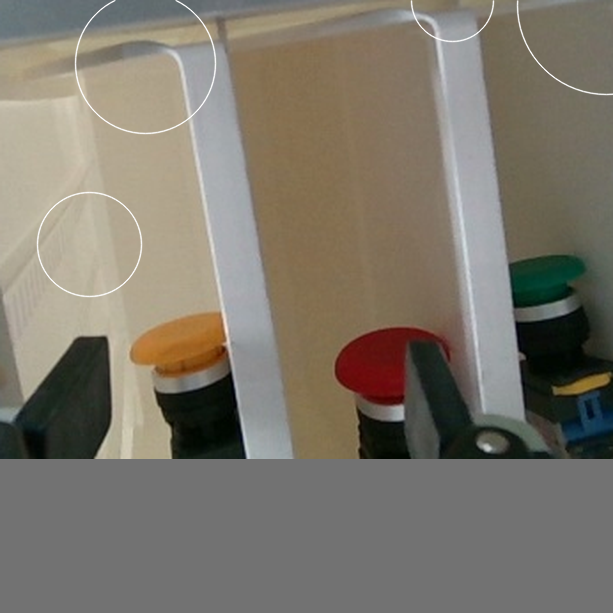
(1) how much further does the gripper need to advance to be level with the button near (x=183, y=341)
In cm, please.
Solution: About 6.5 cm
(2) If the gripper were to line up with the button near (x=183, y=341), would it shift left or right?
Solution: Left
